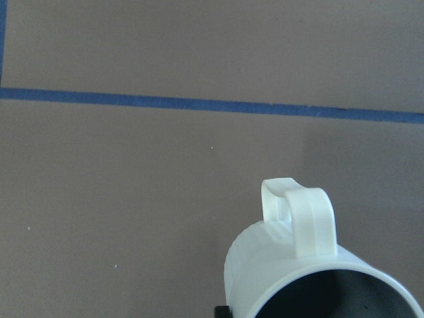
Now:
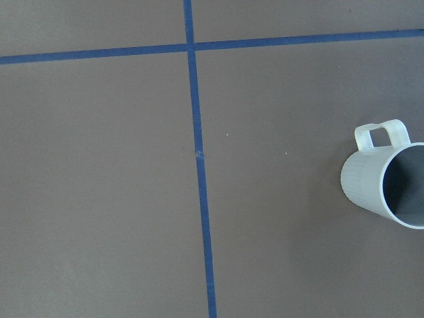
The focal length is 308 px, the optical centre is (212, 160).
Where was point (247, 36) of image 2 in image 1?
[80, 86]
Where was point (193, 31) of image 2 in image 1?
[0, 70]
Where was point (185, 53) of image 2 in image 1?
out of view
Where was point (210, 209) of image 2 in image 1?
out of view
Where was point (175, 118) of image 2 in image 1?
out of view
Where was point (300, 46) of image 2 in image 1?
[158, 112]
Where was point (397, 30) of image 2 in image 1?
[305, 105]
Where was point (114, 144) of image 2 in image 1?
out of view
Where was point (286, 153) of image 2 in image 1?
[116, 268]
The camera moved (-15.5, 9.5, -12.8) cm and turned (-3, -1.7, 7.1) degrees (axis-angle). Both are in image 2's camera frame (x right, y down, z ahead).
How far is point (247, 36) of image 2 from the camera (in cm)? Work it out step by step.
Match in image 1: (80, 86)
Lens distortion: small
Corrected for the turn = (80, 86) rotated by (3, 1.7, -7.1) degrees = (80, 86)
Parallax in x = 80 − 247 = -167 px
Pixels from centre = 80 − 212 = -132 px
Depth = (focal length × move right − pixels from centre × move ahead) / parallax = (308 × (-15.5) − (-132) × (-12.8)) / (-167) = (-4774 − 1689.6) / (-167) = -6463.6 / (-167) = 38.7 cm
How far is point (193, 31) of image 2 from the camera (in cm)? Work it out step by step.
Match in image 1: (0, 70)
Lens distortion: small
Corrected for the turn = (0, 70) rotated by (3, 1.7, -7.1) degrees = (0, 81)
Parallax in x = 0 − 193 = -193 px
Pixels from centre = 0 − 212 = -212 px
Depth = (focal length × move right − pixels from centre × move ahead) / parallax = (308 × (-15.5) − (-212) × (-12.8)) / (-193) = (-4774 − 2713.6) / (-193) = -7487.6 / (-193) = 38.8 cm
